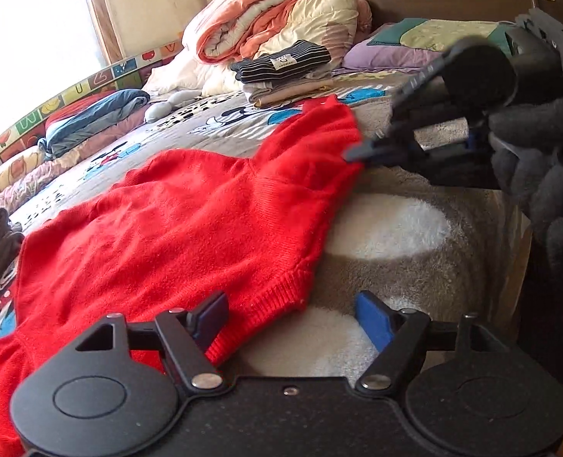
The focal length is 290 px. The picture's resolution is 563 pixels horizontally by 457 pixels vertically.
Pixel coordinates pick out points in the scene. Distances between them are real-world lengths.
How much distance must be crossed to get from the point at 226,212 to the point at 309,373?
14.8 cm

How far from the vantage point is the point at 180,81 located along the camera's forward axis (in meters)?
1.188

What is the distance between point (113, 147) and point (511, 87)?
1.083 meters

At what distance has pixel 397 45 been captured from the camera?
0.619 meters

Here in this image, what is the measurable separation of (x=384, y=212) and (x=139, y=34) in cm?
196.9

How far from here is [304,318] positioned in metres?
0.143

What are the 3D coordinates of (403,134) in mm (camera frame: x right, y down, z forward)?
(80, -62, 169)

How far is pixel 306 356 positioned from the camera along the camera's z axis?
12.6 centimetres

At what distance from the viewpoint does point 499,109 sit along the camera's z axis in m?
0.115

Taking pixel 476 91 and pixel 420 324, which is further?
pixel 476 91

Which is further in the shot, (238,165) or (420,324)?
(238,165)

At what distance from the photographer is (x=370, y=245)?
17.0 centimetres

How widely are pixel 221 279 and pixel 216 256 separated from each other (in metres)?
0.027

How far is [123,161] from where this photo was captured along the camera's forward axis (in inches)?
21.99

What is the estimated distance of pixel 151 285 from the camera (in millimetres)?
183

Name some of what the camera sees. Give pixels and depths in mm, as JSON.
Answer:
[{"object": "red sweater", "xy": [168, 230], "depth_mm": 232}, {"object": "fuzzy blanket", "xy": [425, 268], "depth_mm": 149}]

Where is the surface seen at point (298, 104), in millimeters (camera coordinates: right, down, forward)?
(31, -238, 513)

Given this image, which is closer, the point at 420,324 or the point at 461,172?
the point at 420,324
